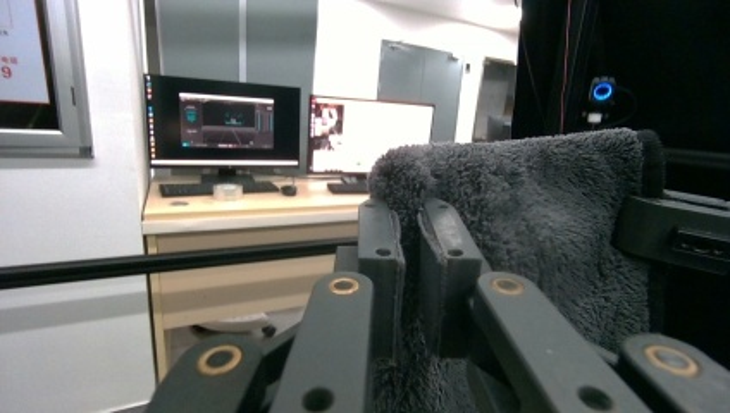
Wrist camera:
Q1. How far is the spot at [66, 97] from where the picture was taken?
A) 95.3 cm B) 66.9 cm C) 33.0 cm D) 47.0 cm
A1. A

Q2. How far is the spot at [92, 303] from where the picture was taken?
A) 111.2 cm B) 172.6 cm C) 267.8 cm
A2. A

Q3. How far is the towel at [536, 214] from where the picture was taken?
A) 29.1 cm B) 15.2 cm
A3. B

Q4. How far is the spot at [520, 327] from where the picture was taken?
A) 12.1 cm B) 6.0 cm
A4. B

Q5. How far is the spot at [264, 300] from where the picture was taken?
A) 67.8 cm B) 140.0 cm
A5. B

